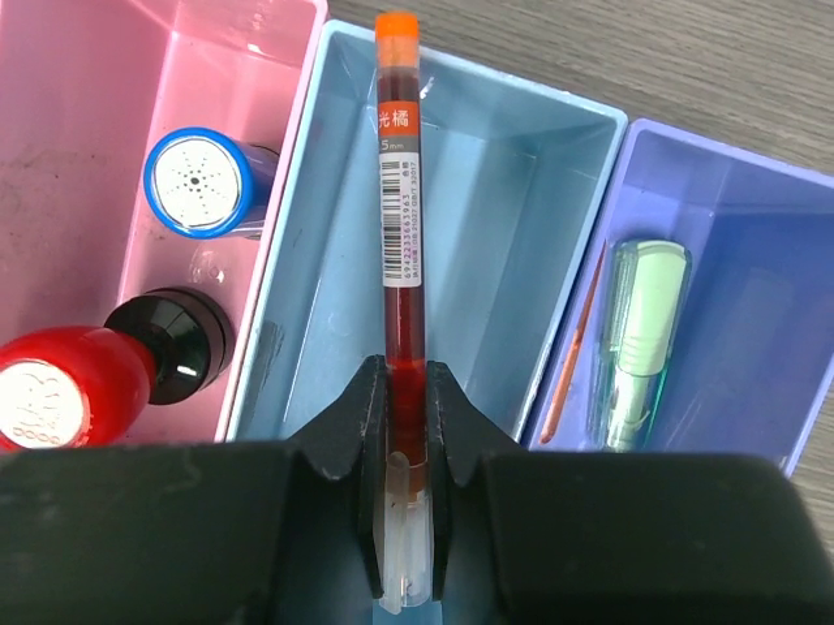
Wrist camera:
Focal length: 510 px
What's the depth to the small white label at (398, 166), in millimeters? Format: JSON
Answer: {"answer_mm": 118}
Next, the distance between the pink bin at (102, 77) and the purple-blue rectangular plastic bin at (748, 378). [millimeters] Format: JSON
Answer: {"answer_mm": 217}
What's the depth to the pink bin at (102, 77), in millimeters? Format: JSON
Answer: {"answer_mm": 152}
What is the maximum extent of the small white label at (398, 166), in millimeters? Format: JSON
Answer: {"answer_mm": 31}
